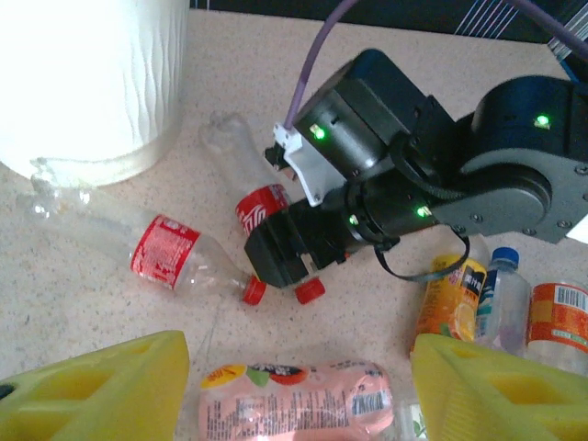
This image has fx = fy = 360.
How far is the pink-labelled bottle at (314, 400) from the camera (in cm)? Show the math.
True size: about 16.5 cm
Endpoints: (200, 400), (391, 400)
Size in the image = 391 - 200 = 191 px
Depth = focal length * true size / size in the image = 360 * 16.5 / 191 = 31.1 cm
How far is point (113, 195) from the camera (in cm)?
40.0
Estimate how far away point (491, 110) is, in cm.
19.8
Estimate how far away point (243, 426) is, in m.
0.28
